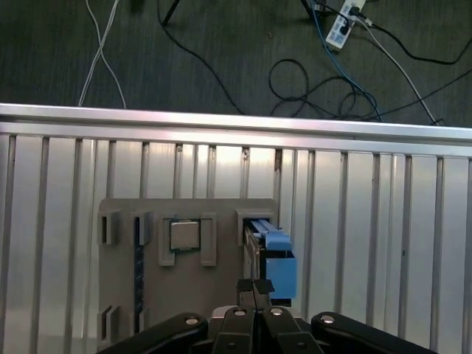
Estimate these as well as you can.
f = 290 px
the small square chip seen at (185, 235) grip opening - 3 centimetres
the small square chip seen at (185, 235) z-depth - 33 centimetres
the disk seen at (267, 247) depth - 20 centimetres
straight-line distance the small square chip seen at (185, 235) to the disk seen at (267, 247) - 16 centimetres
